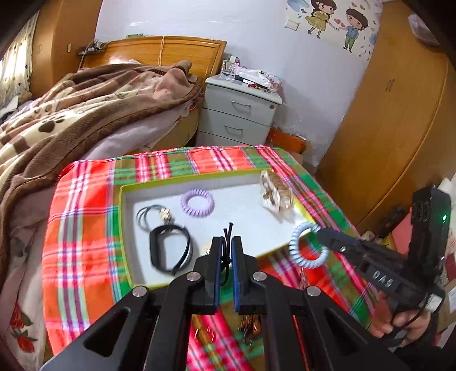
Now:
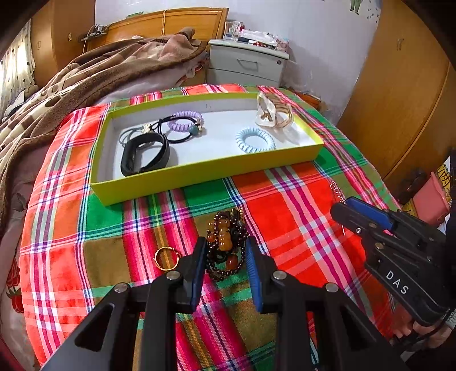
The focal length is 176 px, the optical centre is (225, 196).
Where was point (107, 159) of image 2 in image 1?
[130, 244]
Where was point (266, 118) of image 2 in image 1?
[268, 199]
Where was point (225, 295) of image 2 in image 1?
[247, 353]
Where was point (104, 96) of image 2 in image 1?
[103, 139]
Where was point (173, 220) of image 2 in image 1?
hidden
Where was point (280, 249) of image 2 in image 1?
hidden
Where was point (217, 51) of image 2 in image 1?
[212, 90]
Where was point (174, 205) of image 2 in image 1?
hidden
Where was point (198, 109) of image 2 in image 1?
[207, 185]
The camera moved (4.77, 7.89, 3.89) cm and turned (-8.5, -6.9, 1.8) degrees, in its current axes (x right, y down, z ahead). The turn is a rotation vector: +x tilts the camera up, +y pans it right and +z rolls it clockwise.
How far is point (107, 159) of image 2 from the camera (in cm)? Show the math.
Same point in image 1: (130, 244)
Lens distortion: too large to triangulate
Depth by eye: about 17.4 cm
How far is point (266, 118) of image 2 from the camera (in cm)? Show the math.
Same point in image 1: (268, 199)
Lens distortion: too large to triangulate
Depth by eye: about 24.6 cm
